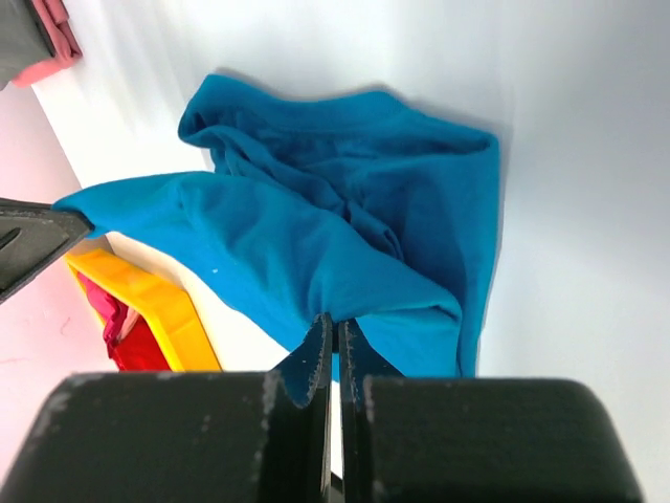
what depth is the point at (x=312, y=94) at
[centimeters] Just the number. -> 24.9
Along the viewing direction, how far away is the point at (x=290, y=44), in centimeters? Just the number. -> 24.2
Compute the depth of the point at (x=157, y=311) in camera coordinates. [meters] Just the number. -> 0.526
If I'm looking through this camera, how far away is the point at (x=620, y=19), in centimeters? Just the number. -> 13.8
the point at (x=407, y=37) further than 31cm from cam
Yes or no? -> no
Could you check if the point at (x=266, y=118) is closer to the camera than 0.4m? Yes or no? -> yes
